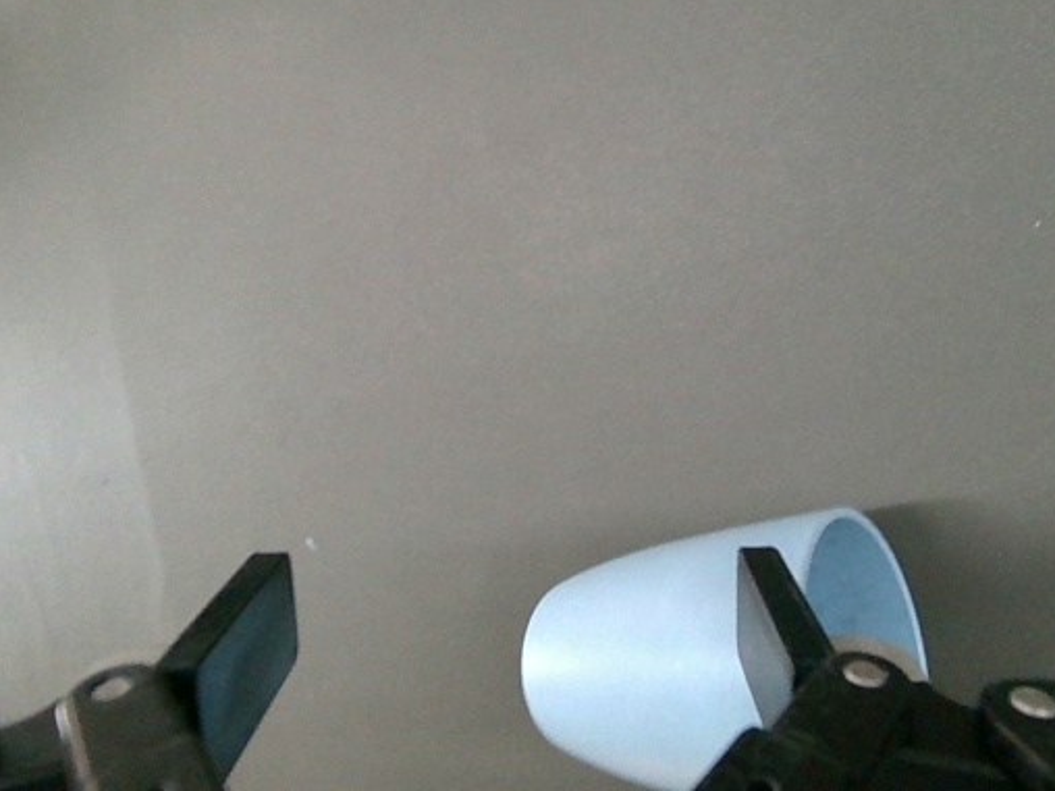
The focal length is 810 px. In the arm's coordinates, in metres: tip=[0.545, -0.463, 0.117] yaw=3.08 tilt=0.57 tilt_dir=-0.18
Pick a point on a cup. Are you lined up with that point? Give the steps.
Cup: at (680, 655)
Where the gripper would land: (740, 477)
Error right in the image ~ 0.021 m (measured in the arm's xy plane; from this camera angle, the point appears left of the landing spot)
Error up in the image ~ -0.018 m
Image right, in the arm's axes = (cos(yaw), sin(yaw)) = (cos(3.08), sin(3.08)) = (-0.998, 0.062)
Image up, in the arm's axes = (-sin(yaw), cos(yaw)) = (-0.062, -0.998)
Move = error right * image right + error up * image up = 0.021 * (-0.998, 0.062) + (-0.018) * (-0.062, -0.998) = (-0.020, 0.019) m
New position = tip + move = (0.545, -0.463) + (-0.020, 0.019) = (0.525, -0.444) m
Length of the move = sqrt((-0.020)**2 + 0.019**2) = 0.028 m
Lined up (within 0.02 m)? 0.028 >= 0.02, so no
